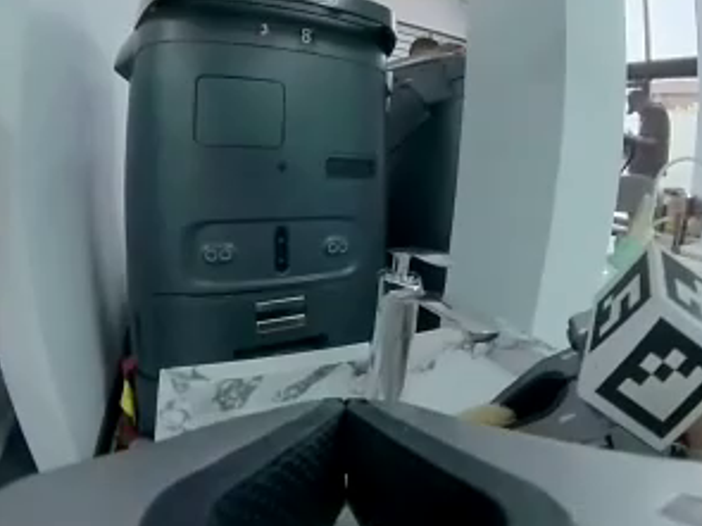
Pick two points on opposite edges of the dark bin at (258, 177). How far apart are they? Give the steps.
Physical span ≈ 51.9 cm
Opposite edges: (124, 200), (386, 190)
Span in pixels = √((386 - 124)² + (200 - 190)²) = 262 px
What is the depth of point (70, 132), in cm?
60.4
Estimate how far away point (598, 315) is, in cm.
18.5
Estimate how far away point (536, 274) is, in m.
0.539
